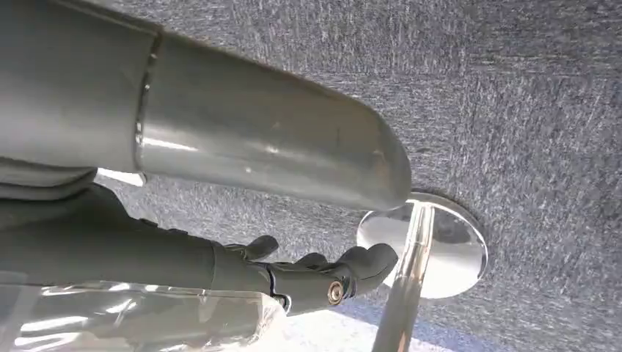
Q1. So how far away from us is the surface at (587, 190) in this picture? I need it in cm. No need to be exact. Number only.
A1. 55

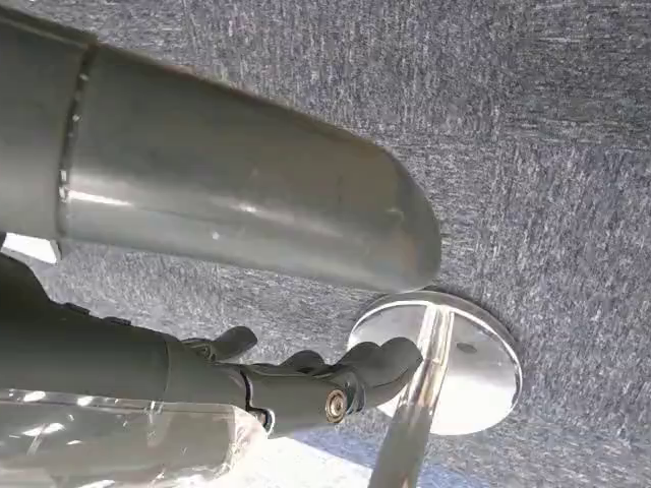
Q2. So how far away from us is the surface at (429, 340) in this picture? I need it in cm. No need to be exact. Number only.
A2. 72

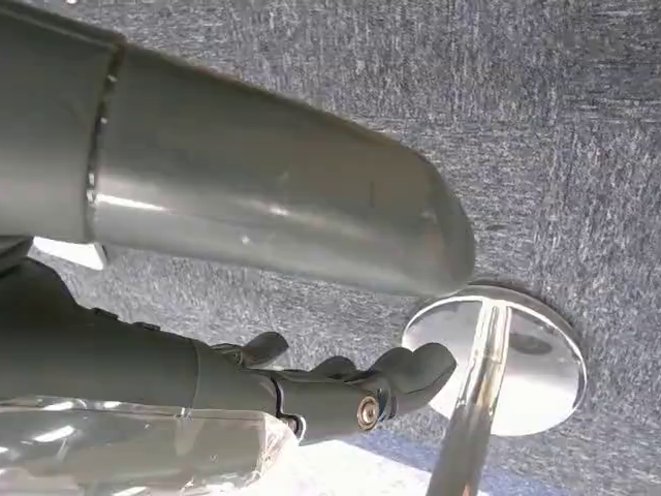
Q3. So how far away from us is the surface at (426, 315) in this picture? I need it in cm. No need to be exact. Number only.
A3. 73

